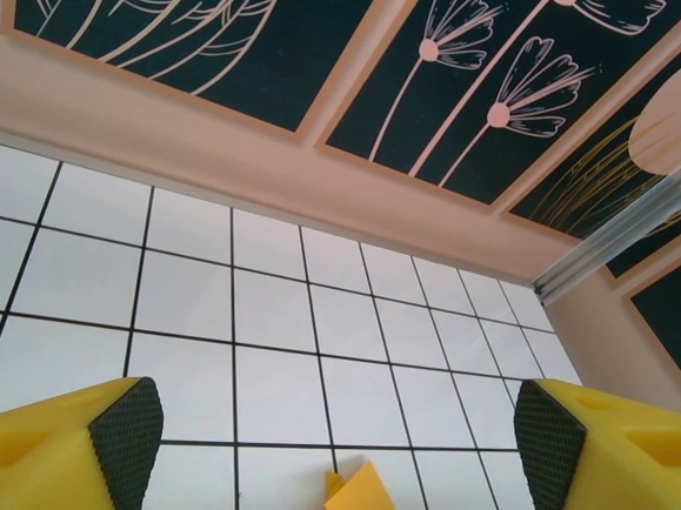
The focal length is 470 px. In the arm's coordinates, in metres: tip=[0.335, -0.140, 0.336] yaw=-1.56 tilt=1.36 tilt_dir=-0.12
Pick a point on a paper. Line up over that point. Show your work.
Paper: pixel (364, 491)
Where the gripper would land: below the image
Gap right in the image ≈ 0.212 m
Gap up in the image ≈ 0.117 m
Image right, in the arm's axes = (cos(yaw), sin(yaw)) = (cos(-1.56), sin(-1.56)) = (0.011, -1.000)
Image up, in the arm's axes = (-sin(yaw), cos(yaw)) = (1.000, 0.011)
Move = gap right × image right + gap up × image up = 0.212 × (0.011, -1.000) + 0.117 × (1.000, 0.011) = (0.119, -0.211) m
Target = tip + move = (0.335, -0.140) + (0.119, -0.211) = (0.454, -0.351) m
Distance to move = √(0.119² + (-0.211)²) = 0.242 m
Lined up to begin with (within 0.02 m)? 0.242 ≥ 0.02, so no
